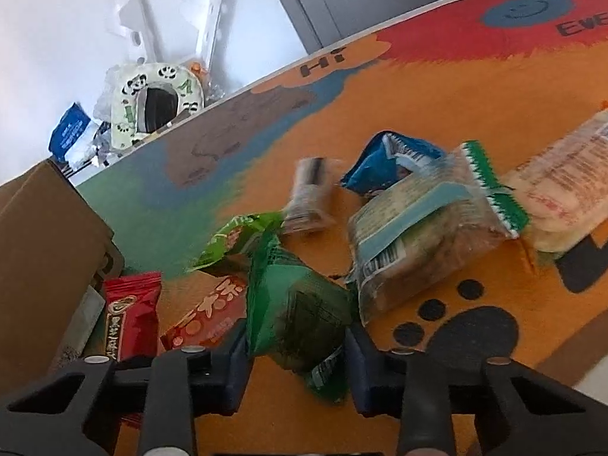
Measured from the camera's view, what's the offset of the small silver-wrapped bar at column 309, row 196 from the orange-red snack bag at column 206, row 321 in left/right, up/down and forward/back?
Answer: right 5 centimeters, up 6 centimeters, forward 5 centimeters
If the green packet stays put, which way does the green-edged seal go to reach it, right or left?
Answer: left
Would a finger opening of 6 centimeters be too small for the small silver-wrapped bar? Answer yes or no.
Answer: no
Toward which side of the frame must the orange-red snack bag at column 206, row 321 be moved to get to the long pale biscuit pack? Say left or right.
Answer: right
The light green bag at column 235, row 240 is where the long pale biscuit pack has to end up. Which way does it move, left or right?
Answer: left
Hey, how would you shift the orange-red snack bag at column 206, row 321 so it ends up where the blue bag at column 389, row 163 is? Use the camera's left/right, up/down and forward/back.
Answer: right 9 centimeters, up 7 centimeters, forward 3 centimeters
